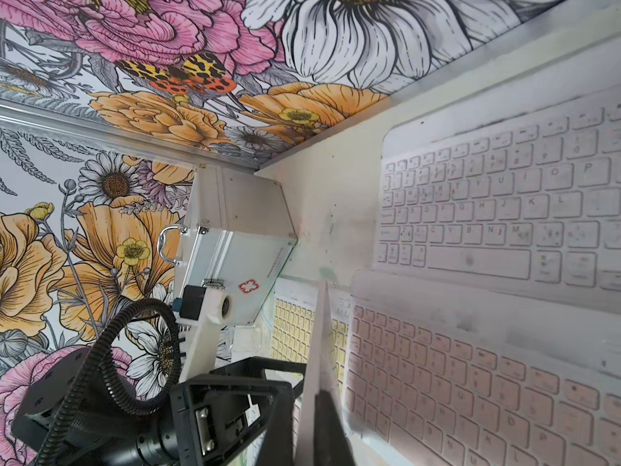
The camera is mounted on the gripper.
How far is the surface at (51, 311) from where the picture was taken?
A) 61.9 inches
B) 15.3 inches
C) 38.8 inches
D) 24.4 inches
D
Relative to the camera, is the surface at (168, 89) farther off than the surface at (508, 32)?
A) Yes
B) No
A
From the camera, how far is the surface at (606, 19)?
A) 4.0 inches
B) 7.6 inches
B
